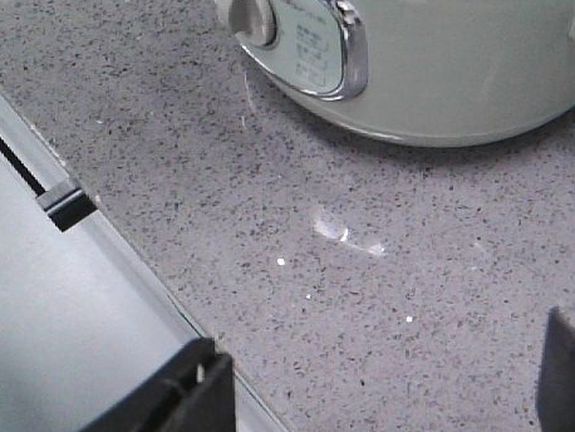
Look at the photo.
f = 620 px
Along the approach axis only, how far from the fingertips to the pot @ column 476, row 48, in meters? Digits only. 0.184
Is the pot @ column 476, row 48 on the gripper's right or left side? right
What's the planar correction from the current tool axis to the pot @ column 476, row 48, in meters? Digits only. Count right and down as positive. [0.042, -0.041]
